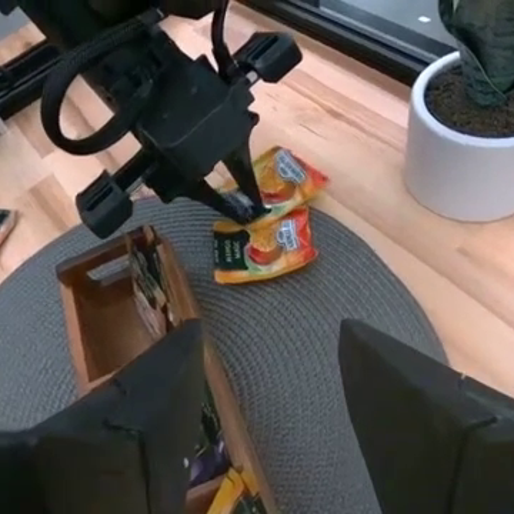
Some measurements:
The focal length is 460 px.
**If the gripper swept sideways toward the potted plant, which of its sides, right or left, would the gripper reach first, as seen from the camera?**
left

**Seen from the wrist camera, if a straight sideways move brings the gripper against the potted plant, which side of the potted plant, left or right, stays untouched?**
right

